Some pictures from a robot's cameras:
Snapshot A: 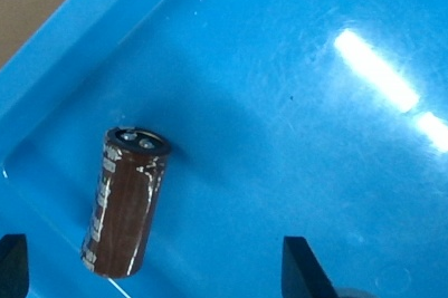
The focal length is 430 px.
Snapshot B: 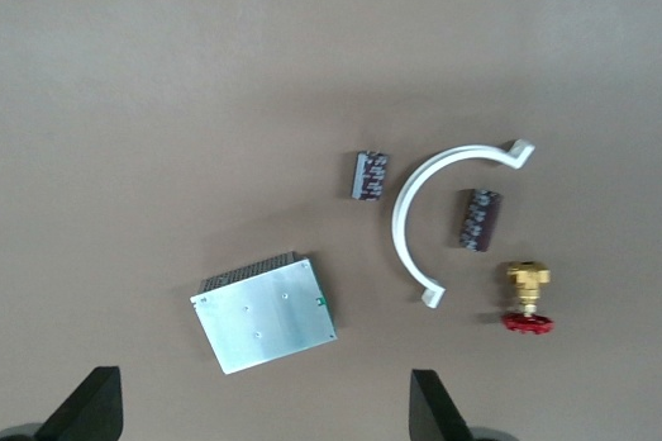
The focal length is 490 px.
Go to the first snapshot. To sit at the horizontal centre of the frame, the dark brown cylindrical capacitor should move right.
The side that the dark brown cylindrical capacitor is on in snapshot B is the right.
